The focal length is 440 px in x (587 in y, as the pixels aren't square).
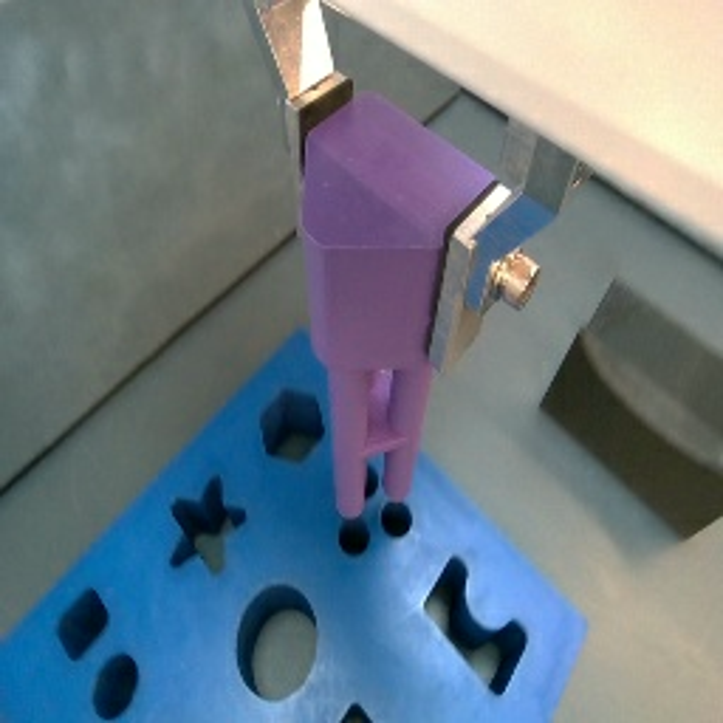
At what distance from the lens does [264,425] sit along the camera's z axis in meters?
0.298

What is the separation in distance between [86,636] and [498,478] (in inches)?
10.98

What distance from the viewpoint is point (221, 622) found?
0.769 ft

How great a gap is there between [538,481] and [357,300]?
0.812 feet

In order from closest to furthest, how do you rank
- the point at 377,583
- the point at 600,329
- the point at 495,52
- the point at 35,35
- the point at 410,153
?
1. the point at 495,52
2. the point at 410,153
3. the point at 377,583
4. the point at 35,35
5. the point at 600,329

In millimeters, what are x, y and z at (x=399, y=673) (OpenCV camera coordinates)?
(24, 119, 225)

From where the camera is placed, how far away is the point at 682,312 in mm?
399

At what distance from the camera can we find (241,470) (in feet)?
0.894

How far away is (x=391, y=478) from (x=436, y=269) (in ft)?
0.369

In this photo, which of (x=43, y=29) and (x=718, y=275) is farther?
(x=718, y=275)

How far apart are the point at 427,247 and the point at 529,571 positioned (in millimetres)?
188

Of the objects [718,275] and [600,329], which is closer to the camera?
[600,329]

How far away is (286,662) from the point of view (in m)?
0.268

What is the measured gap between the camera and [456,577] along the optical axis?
0.869 feet

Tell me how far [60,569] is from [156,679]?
122 millimetres

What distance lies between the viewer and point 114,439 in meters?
0.338

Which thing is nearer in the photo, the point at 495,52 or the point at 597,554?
the point at 495,52

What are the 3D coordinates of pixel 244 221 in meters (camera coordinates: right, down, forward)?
(-0.100, -0.098, 0.405)

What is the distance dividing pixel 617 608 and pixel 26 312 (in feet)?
1.417

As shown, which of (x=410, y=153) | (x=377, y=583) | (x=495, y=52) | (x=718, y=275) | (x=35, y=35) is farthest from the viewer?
(x=718, y=275)

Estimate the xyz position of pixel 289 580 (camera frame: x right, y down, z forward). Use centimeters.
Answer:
(-3.5, 9.0, 24.4)

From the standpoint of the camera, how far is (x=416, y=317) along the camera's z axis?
0.138 m

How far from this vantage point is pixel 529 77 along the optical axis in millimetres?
65
